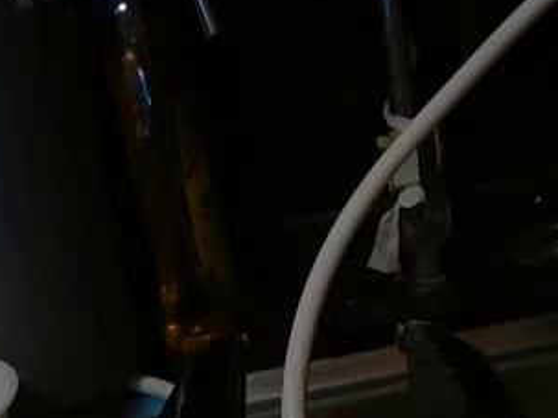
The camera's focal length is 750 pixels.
- Please tell me the depth of the spot at (43, 94) as seen from the camera. (Unit: centimeters) No need to be exact. Return JSON.
- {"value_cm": 41}
- Quick one: depth of the spot at (372, 409)? (Unit: centimeters) No need to be exact. Return JSON.
- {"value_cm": 45}
- Can you see whether the spot at (295, 352) or the spot at (212, 201) is farther from the camera? Return JSON.
- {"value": "spot at (212, 201)"}
- I need to know if the spot at (120, 46) is closer than 110 cm to the camera. Return JSON.
- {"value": true}
- Tell me the distance between the camera and the spot at (360, 325). (Unit: centimeters) No need to be exact. Return JSON.
- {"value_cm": 50}
